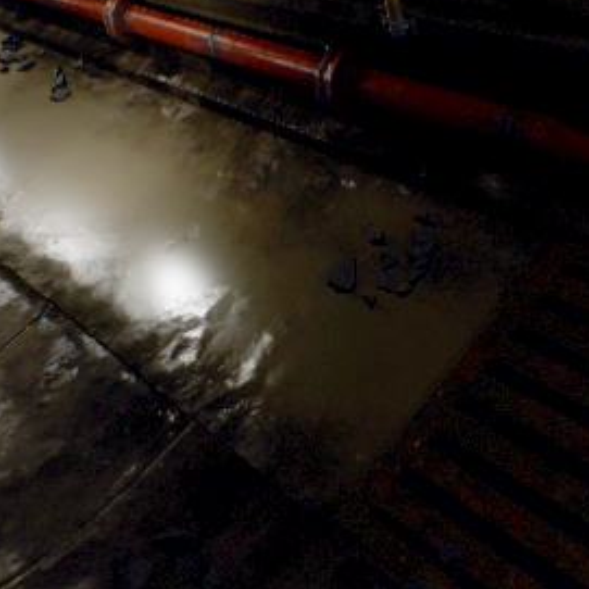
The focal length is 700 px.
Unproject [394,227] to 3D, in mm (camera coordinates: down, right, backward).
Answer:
(-336, 498, -3568)

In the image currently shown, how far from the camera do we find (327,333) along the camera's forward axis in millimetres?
3291

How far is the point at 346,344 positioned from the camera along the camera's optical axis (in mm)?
3221

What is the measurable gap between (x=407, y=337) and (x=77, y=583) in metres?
1.71

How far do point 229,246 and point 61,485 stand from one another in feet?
5.05

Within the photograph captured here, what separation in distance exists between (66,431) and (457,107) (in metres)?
2.33

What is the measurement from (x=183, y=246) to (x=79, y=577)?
1.90 metres

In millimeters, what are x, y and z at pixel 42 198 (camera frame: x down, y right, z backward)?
(-639, -1715, -4657)

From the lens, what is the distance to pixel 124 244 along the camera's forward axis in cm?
411

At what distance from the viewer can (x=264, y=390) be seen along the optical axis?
3202 mm

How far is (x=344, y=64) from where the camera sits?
3554 mm

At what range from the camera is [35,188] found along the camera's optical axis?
4.76 meters

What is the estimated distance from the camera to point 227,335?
3.46m

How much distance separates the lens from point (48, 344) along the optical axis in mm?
3607

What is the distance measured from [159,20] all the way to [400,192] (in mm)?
2059

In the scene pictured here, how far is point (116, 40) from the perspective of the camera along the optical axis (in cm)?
486

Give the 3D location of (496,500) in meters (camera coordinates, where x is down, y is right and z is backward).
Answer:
(0.77, 0.74, -2.57)
